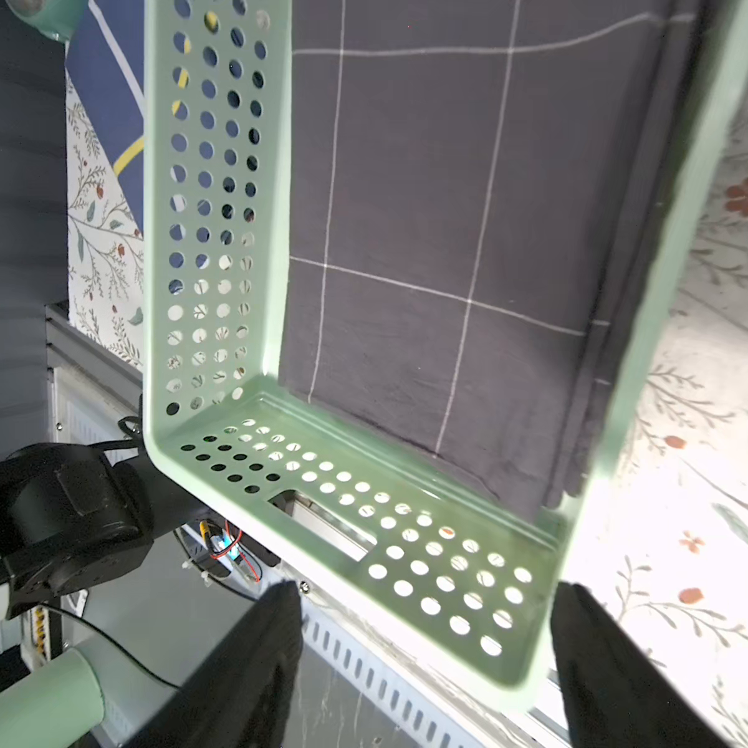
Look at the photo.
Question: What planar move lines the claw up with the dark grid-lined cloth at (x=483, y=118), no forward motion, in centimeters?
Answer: right: 2.0 centimeters, up: 9.7 centimeters

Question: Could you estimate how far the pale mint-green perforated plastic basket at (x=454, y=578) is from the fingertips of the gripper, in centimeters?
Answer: 12.2 centimeters

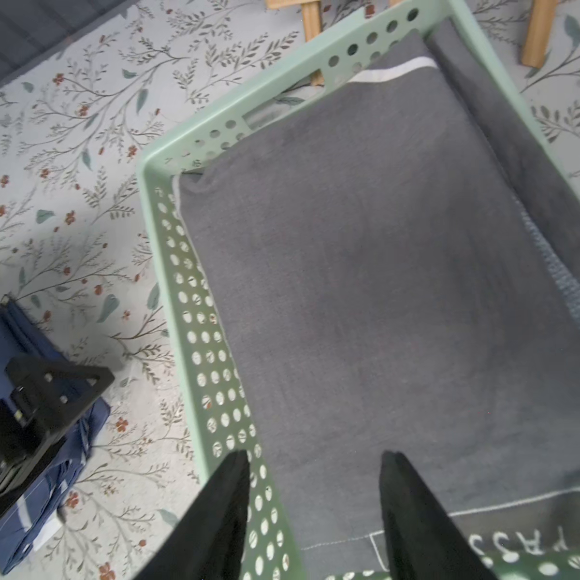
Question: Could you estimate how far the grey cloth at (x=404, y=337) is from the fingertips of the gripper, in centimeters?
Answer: 11.2 centimeters

